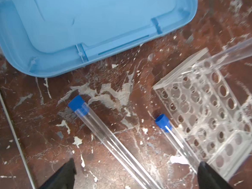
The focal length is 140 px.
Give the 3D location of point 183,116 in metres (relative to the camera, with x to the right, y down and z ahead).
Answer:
(0.081, 0.029, 0.198)

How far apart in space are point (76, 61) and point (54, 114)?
62mm

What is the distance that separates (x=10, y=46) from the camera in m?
0.157

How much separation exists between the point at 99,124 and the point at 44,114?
2.44 inches

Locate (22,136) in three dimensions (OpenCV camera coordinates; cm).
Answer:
(-11.0, 4.2, 16.6)

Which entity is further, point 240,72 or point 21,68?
point 240,72

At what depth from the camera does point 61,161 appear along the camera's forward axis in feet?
0.561

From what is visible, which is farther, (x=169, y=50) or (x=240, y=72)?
(x=240, y=72)

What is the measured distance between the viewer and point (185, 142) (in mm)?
198

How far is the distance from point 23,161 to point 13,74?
0.087 m

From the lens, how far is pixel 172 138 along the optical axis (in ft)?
0.643

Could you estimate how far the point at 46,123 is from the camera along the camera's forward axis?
0.170m

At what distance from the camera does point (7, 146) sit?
16.3 centimetres

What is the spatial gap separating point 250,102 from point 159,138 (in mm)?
167

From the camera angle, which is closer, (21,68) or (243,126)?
(21,68)

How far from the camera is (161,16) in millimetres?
197

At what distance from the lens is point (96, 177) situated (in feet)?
0.580

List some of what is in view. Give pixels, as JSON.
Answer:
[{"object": "clear holed tube rack", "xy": [209, 116]}]
